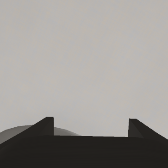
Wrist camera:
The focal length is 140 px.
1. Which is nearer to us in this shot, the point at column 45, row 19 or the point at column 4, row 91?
the point at column 45, row 19
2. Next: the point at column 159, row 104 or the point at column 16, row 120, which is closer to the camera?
the point at column 159, row 104
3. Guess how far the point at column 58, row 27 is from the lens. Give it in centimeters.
11.8 cm
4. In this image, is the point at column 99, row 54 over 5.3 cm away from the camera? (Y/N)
Y
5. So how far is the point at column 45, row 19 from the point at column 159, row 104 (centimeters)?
13.0 cm
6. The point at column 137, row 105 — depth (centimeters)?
12.8 cm
